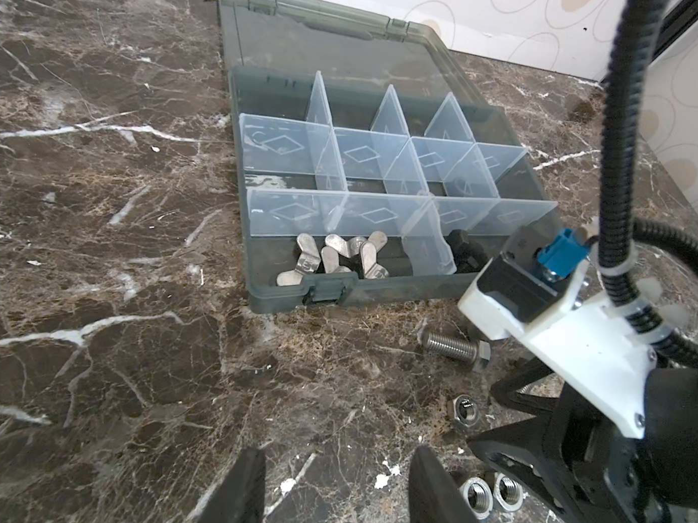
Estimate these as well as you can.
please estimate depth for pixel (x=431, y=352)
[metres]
0.282
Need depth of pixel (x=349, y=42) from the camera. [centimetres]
45.0
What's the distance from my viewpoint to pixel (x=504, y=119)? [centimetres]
39.0
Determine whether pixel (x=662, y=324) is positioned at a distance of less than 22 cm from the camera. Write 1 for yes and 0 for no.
1
